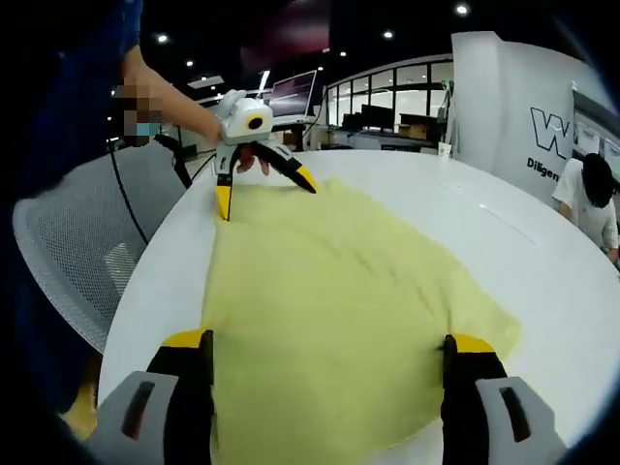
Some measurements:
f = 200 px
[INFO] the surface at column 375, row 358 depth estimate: 106 millimeters.
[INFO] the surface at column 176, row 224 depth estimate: 269 millimeters.
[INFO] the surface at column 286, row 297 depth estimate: 146 millimeters.
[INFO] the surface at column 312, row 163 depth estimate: 559 millimeters.
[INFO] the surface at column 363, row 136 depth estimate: 2170 millimeters.
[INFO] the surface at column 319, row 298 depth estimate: 146 millimeters.
